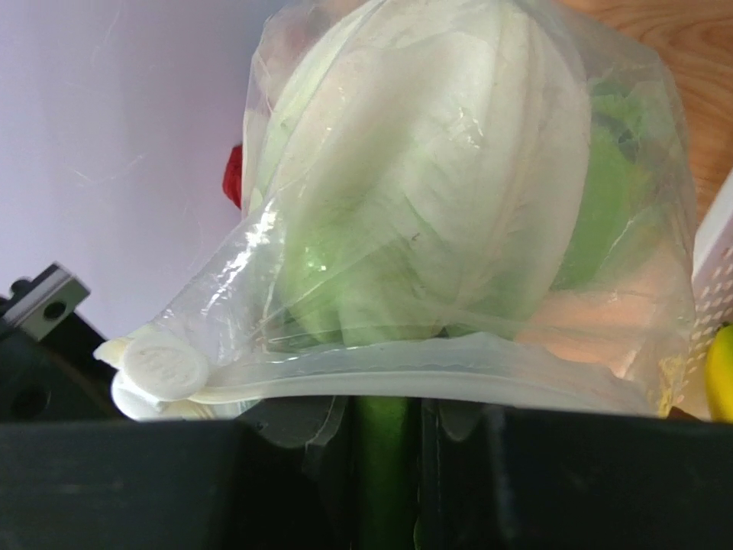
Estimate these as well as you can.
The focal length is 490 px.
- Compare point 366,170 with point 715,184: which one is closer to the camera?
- point 366,170
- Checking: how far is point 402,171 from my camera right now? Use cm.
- 11.0 centimeters
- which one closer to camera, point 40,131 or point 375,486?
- point 375,486
